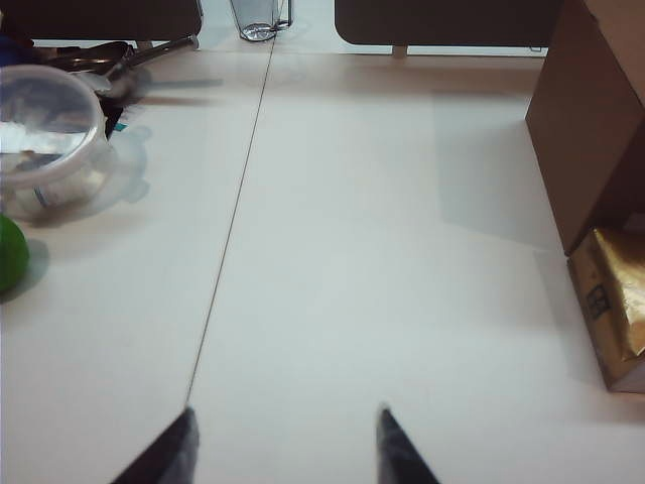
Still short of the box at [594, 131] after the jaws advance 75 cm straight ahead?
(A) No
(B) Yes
(A)
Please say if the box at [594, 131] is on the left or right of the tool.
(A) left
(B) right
(B)
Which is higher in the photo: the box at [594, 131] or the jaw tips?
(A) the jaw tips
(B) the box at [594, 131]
(B)
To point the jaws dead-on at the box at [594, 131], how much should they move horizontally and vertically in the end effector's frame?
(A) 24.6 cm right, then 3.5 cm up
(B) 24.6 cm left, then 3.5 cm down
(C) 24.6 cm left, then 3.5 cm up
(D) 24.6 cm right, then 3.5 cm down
(D)
